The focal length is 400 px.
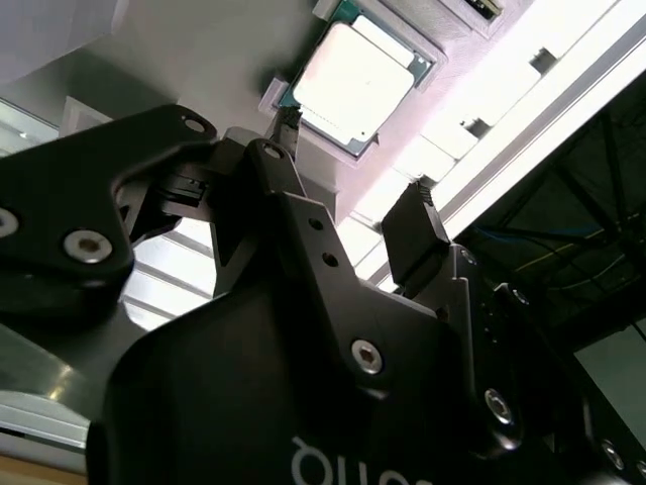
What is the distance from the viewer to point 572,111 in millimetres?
196

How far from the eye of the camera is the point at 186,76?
0.186 meters

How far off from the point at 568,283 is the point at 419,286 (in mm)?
1501

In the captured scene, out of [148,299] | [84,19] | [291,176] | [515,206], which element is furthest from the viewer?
[515,206]

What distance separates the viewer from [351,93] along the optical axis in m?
0.175

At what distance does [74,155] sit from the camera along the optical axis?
7.7 cm

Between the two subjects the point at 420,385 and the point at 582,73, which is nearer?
the point at 420,385

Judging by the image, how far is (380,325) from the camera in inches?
3.08

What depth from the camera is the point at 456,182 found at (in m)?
0.226

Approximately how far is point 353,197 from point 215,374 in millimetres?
178

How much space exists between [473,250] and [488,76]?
116.9 centimetres

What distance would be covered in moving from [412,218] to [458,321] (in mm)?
60

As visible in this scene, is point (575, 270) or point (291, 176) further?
point (575, 270)

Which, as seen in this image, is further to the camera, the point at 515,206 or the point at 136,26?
the point at 515,206

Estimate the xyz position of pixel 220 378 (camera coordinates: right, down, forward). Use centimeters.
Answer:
(-1.5, 2.1, 6.1)

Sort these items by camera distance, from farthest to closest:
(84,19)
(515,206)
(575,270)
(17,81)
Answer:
(575,270), (515,206), (17,81), (84,19)

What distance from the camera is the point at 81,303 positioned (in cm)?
6.1

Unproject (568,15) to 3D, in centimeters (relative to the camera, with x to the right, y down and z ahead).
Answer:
(10.7, -9.8, 17.1)

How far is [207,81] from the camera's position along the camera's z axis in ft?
0.613

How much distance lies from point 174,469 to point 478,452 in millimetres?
53

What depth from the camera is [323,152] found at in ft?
0.686

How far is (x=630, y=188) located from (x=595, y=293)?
439 millimetres

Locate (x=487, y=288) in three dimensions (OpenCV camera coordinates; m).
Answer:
(0.048, 0.014, 0.115)
